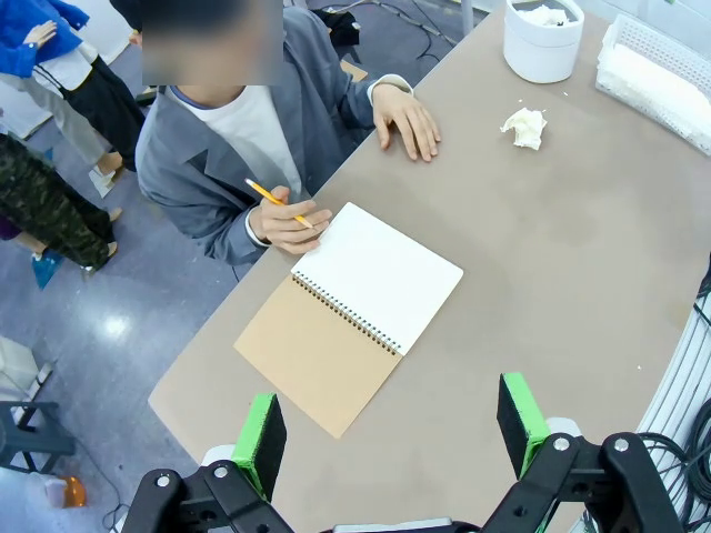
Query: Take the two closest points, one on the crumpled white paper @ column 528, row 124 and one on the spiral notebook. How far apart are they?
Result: About 234 mm.
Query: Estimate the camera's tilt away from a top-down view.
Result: About 24°.
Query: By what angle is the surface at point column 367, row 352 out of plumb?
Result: About 90°.
